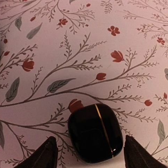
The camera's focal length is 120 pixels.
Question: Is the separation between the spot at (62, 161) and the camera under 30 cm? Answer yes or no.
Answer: Yes

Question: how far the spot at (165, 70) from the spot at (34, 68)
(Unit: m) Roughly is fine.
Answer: Approximately 0.16 m.

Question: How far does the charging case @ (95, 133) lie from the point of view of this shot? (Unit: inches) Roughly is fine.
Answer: Approximately 4 in.

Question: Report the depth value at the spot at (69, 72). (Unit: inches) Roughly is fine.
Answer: Somewhere near 5 in.

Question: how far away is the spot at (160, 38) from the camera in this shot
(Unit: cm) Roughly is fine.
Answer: 14 cm from the camera.

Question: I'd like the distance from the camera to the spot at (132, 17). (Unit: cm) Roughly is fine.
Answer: Close to 15 cm.

